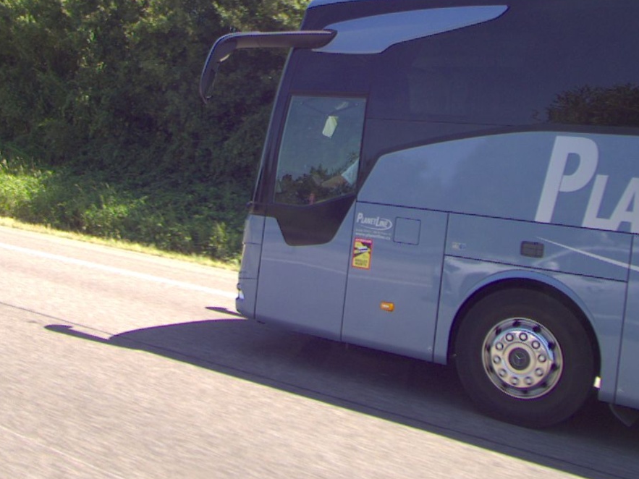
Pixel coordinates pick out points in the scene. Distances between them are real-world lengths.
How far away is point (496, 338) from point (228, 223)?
13.1 meters

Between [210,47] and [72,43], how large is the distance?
510 centimetres

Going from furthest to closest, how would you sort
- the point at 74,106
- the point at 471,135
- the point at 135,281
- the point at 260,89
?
the point at 74,106, the point at 260,89, the point at 135,281, the point at 471,135

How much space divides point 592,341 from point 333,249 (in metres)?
2.19

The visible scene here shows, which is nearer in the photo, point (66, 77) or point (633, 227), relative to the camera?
point (633, 227)

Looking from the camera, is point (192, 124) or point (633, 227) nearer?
point (633, 227)

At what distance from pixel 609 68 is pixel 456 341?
7.63 feet

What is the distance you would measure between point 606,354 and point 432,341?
4.17 feet

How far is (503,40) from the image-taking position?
5.78 m

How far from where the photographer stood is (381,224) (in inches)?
239

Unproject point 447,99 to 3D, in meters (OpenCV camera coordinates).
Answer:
(1.04, -1.10, 5.88)

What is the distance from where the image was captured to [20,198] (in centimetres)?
2046

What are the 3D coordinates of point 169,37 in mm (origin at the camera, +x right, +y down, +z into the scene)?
(-4688, -6056, 21763)

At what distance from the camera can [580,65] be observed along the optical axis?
17.8 ft

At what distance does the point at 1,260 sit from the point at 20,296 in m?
3.27

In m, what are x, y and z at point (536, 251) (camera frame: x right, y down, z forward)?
(1.64, 0.08, 5.58)

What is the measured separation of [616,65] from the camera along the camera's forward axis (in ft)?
17.7

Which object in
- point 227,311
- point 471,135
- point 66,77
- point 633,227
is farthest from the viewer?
point 66,77

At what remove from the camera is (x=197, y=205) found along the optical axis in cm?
1972

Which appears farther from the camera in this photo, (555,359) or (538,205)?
(555,359)

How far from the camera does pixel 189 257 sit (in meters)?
16.9

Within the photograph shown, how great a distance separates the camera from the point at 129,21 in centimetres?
2272

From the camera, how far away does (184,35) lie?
2152 cm
